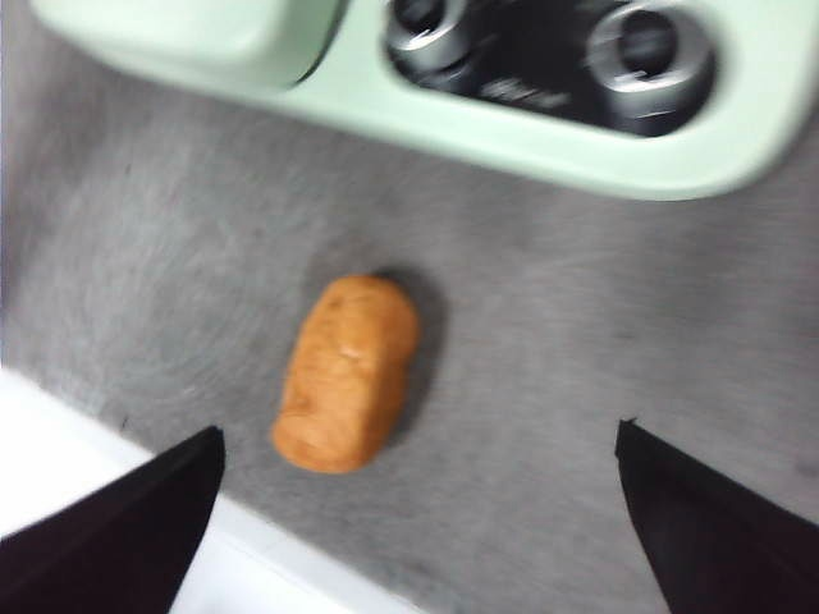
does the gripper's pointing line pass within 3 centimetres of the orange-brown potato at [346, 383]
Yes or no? no
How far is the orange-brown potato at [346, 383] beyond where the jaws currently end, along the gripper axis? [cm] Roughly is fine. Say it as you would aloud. eleven centimetres
